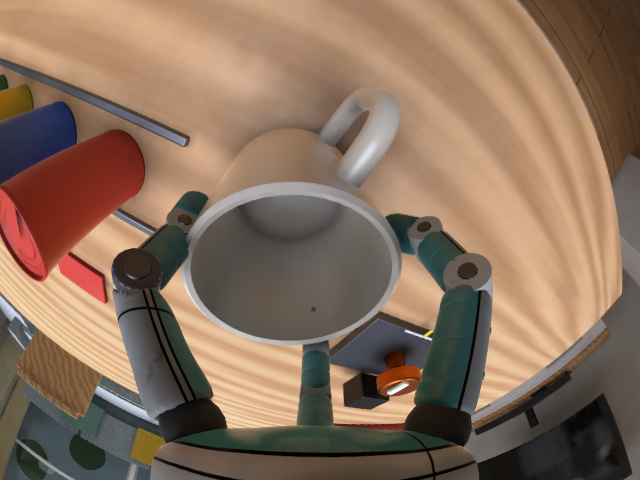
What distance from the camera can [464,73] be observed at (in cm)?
12.1

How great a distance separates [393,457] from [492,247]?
232mm

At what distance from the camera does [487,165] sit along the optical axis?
0.16 metres

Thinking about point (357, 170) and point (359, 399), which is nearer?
point (357, 170)

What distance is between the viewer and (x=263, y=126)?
146 mm

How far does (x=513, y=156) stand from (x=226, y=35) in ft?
0.73

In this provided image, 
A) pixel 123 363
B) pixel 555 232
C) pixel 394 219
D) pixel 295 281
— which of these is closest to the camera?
pixel 394 219

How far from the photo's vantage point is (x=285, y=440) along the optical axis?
2.8 cm

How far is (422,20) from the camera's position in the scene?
104 mm

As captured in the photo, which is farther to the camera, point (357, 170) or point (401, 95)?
point (401, 95)

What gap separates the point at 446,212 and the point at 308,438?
0.19m

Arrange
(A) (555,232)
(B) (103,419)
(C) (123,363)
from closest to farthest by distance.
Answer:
(A) (555,232), (C) (123,363), (B) (103,419)

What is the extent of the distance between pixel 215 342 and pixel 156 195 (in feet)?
0.64

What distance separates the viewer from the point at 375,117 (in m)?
0.07

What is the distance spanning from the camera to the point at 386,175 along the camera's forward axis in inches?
6.48

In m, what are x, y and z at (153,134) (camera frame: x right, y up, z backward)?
(-0.121, 0.076, -0.143)

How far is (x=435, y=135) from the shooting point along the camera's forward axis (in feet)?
0.48

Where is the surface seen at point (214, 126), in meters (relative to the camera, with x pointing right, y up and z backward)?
(-0.070, 0.075, -0.144)

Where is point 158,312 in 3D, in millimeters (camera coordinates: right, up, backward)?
(-39, -17, -50)

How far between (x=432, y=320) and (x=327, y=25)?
0.941 feet

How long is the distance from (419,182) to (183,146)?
167 millimetres

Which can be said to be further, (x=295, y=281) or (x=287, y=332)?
(x=295, y=281)

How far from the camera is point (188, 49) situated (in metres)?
0.11
